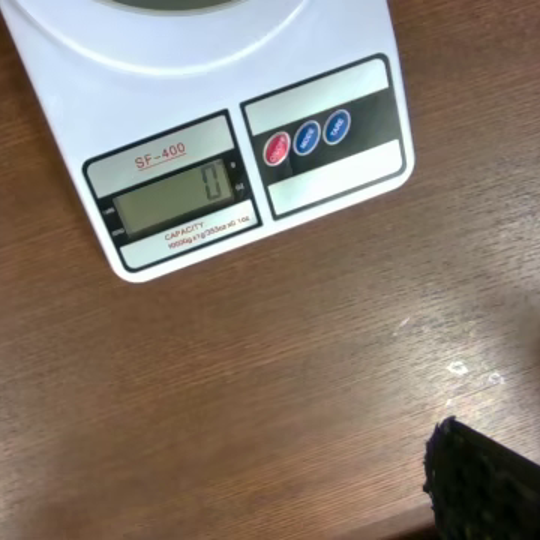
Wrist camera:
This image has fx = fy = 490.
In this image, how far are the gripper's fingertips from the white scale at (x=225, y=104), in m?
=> approx. 0.156 metres
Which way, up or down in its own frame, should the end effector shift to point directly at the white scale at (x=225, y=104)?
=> up
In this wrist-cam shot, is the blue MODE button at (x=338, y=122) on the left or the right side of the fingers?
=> right
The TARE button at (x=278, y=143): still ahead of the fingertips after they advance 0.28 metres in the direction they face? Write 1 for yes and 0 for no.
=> 0
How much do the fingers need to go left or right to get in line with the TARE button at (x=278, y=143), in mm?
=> 32 millimetres right
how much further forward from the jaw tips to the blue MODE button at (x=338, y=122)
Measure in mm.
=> approx. 156 millimetres
